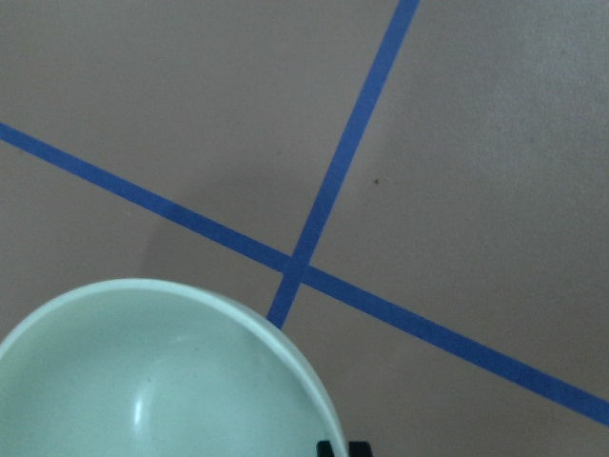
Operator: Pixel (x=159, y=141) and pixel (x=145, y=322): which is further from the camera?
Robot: pixel (x=159, y=141)
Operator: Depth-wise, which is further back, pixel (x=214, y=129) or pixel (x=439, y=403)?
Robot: pixel (x=214, y=129)
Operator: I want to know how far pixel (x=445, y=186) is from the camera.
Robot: 21.4 cm
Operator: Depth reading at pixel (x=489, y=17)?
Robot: 21.3 cm
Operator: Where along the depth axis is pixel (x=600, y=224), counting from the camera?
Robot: 19.7 cm
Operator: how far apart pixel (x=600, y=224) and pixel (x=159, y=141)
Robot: 23.0 cm
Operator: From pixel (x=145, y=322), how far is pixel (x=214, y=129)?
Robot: 11.2 cm
